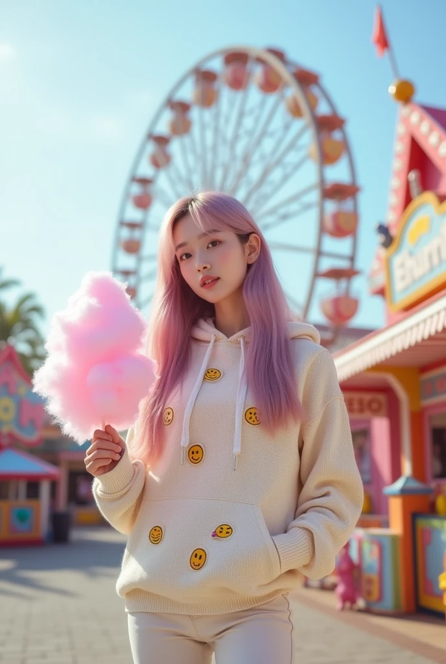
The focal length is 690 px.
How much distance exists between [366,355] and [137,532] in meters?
5.17

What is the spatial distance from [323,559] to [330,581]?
6865mm

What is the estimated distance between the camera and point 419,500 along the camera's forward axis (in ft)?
22.1

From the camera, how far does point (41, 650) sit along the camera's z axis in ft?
15.8

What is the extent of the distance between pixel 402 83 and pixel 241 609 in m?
7.92

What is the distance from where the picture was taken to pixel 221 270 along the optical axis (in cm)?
192

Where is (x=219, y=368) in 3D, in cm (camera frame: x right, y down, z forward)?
(-1, 10, 190)

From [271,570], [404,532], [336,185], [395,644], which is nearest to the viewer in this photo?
[271,570]

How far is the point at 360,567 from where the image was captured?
273 inches

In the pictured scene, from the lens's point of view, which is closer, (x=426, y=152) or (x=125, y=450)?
(x=125, y=450)

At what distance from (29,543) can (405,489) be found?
11.4m

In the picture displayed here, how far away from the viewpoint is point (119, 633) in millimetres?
5465

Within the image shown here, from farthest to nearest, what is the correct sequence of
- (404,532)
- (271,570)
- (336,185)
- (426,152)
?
1. (336,185)
2. (426,152)
3. (404,532)
4. (271,570)

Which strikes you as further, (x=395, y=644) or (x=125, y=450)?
(x=395, y=644)

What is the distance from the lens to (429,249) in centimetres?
704

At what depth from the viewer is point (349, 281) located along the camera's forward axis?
12.7 m

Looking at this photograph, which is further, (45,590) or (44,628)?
(45,590)

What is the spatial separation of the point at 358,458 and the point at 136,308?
801 centimetres

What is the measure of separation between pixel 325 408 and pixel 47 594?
273 inches

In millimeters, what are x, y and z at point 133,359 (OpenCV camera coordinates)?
(-236, 73, 1834)

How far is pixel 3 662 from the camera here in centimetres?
445

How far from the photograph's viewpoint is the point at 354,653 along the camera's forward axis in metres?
4.72

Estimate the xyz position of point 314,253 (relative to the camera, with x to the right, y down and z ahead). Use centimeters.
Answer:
(162, -140, 1234)
